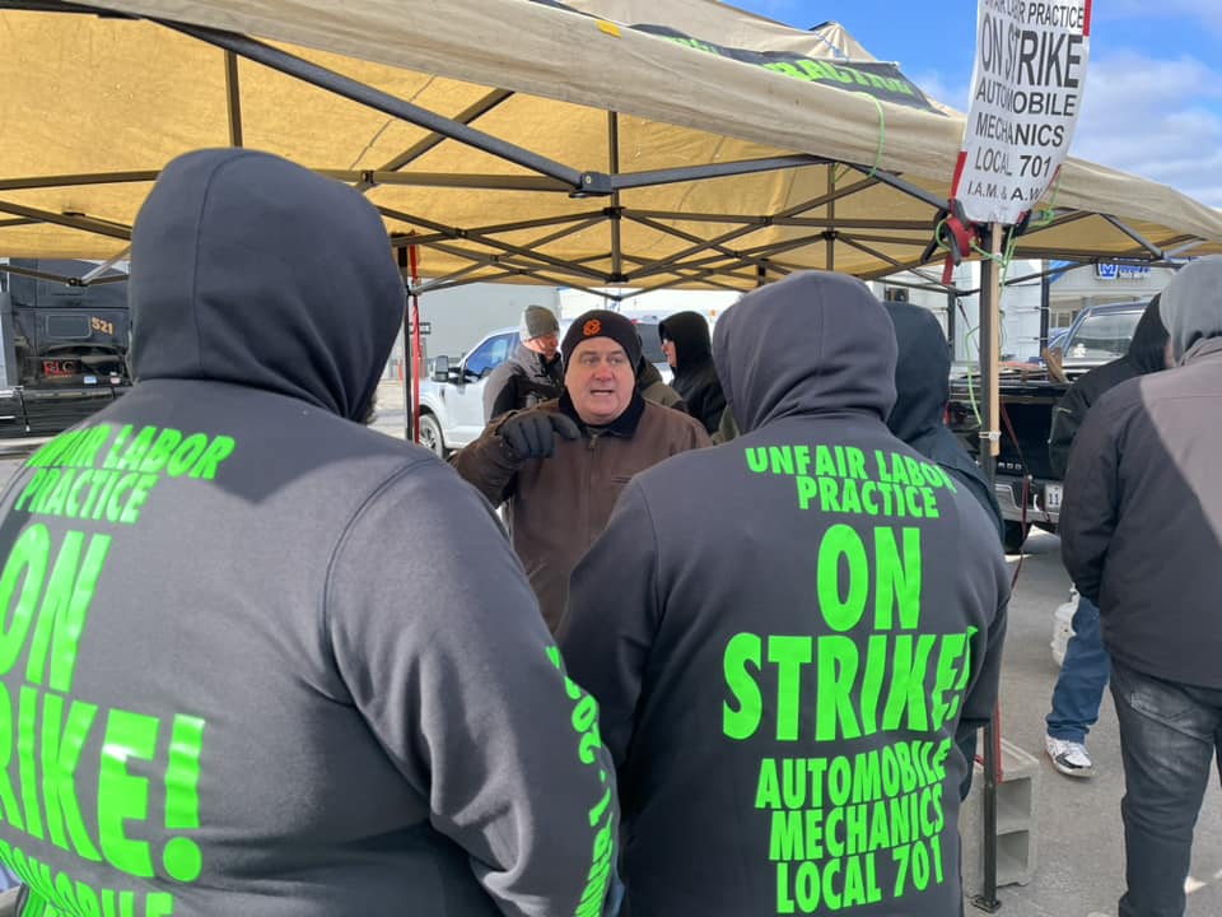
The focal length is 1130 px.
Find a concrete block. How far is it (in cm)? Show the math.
Pixel: (1007, 822)
Edge pixels: (978, 893), (1017, 746)
Size in the image = √((1017 - 978)² + (893 - 746)²) = 152 px
True size ≈ 36.7 cm
Distance = focal length × true size / size in the image = 1130 × 36.7 / 152 = 272.8 cm
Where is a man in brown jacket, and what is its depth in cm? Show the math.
Pixel: (574, 455)
Edge pixels: (526, 572), (635, 330)
Size in the image = √((635 - 526)² + (572 - 330)²) = 265 px
True size ≈ 61.0 cm
Distance = focal length × true size / size in the image = 1130 × 61.0 / 265 = 260.1 cm
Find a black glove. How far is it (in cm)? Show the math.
Pixel: (536, 433)
Edge pixels: (502, 438), (577, 427)
Size in the image = √((577 - 502)² + (438 - 427)²) = 76 px
True size ≈ 16.5 cm
Distance = focal length × true size / size in the image = 1130 × 16.5 / 76 = 245.3 cm
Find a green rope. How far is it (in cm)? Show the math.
Pixel: (880, 143)
Edge pixels: (834, 186), (881, 102)
Size in the image = √((881 - 834)² + (186 - 102)²) = 96 px
True size ≈ 21.0 cm
Distance = focal length × true size / size in the image = 1130 × 21.0 / 96 = 247.2 cm
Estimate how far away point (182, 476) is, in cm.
128.2
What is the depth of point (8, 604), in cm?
132.1
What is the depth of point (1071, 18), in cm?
254.7
